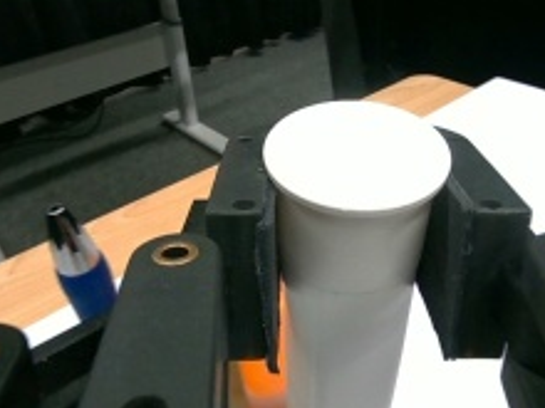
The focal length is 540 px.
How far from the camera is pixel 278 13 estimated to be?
2.534 m

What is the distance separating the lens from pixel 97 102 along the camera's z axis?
2.101m

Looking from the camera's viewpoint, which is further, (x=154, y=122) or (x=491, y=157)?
(x=154, y=122)

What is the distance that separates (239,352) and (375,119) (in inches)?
1.72

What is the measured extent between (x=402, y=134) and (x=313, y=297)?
0.031 meters

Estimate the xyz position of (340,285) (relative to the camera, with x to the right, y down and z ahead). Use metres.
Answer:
(0.011, 0.013, 0.088)

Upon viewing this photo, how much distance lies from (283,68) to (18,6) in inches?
41.78

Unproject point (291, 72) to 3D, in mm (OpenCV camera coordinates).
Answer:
(84, -569, 2325)

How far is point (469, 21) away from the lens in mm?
1091

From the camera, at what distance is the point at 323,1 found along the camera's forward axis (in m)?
1.427

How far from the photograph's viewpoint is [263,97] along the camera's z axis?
2.131m

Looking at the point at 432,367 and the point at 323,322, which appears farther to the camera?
the point at 432,367

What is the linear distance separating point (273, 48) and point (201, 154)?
1032 mm

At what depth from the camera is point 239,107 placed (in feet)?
6.805

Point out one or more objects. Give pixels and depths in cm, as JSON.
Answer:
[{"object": "white tube-shaped marker", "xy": [350, 307], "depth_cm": 9.1}]

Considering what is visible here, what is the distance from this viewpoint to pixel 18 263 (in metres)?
0.391

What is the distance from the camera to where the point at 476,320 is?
0.076 meters

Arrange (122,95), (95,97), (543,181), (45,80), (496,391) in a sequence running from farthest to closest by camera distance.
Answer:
(122,95), (95,97), (45,80), (543,181), (496,391)
